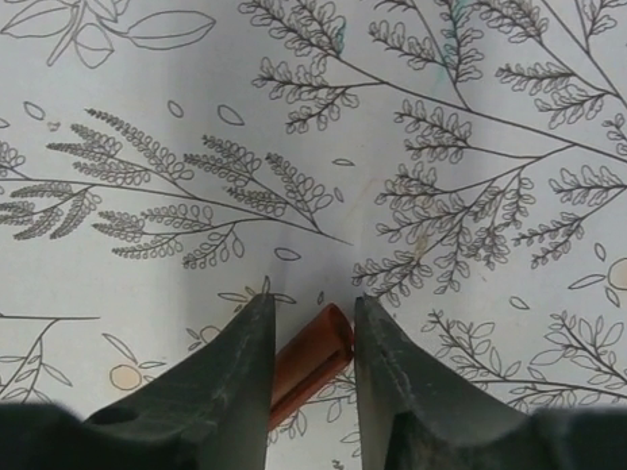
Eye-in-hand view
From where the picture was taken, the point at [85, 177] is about 144mm away.
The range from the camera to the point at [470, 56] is 134mm.
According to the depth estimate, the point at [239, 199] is 145mm from the camera.
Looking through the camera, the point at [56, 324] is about 156mm away.
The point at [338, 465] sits 165mm from the camera.
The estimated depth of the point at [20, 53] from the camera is 137mm.
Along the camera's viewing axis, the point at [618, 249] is 146mm out.
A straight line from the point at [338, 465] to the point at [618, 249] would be 95mm long.
